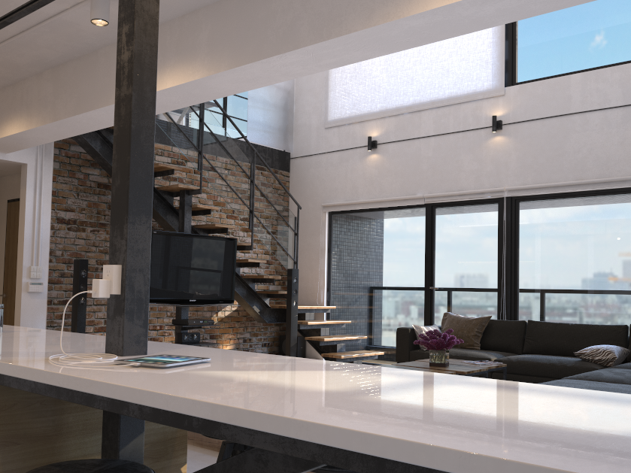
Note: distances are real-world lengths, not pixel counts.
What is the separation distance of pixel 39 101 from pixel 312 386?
4.70 meters

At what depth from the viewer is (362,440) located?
107 centimetres

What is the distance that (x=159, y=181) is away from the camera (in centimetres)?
794

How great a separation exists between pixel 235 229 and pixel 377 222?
1.88 metres

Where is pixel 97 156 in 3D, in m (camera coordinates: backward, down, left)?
(-6.78, -0.82, 2.23)

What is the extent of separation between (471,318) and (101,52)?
4.49m

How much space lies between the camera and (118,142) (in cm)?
222

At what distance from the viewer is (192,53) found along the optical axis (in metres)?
4.17

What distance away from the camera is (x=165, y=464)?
97.3 inches

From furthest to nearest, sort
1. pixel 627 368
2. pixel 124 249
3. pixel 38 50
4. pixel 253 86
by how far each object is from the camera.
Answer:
pixel 627 368
pixel 38 50
pixel 253 86
pixel 124 249

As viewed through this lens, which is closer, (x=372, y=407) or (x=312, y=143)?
(x=372, y=407)

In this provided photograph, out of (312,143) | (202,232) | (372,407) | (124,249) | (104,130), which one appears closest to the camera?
(372,407)

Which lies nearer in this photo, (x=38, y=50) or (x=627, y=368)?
(x=38, y=50)

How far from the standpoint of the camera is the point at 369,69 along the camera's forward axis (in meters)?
8.95

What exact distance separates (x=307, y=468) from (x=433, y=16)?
2.29 metres

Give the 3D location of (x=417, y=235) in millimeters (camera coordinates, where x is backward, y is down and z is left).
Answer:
(-8366, -8, -1264)

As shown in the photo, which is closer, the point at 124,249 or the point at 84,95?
the point at 124,249

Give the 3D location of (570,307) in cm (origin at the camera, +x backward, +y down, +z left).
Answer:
(-711, 75, -269)

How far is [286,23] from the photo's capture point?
12.0 ft

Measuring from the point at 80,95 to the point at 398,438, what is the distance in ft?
15.2

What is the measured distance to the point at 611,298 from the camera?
6858 mm

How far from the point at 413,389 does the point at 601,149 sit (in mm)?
6185

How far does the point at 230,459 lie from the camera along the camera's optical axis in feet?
5.79
